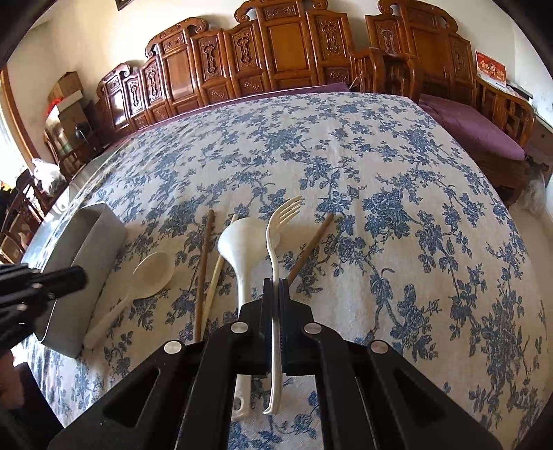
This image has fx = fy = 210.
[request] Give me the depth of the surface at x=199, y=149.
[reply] 36.5 cm
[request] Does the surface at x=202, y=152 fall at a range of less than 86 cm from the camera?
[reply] yes
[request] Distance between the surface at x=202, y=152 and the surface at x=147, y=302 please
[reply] 27.8 cm
